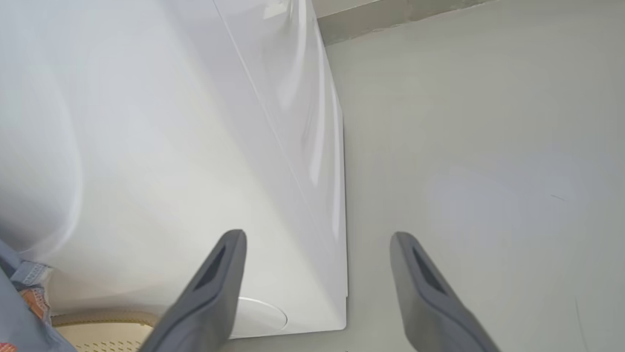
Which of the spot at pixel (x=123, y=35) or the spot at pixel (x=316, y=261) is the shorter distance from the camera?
The spot at pixel (x=123, y=35)
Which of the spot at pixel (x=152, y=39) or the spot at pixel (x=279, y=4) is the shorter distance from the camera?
The spot at pixel (x=152, y=39)
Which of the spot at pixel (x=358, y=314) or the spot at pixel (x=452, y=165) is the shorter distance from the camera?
The spot at pixel (x=358, y=314)
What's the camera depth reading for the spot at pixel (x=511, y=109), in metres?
About 0.535m
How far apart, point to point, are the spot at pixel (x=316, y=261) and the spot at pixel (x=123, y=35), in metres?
About 0.213m
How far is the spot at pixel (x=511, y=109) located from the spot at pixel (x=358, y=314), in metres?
About 0.371m
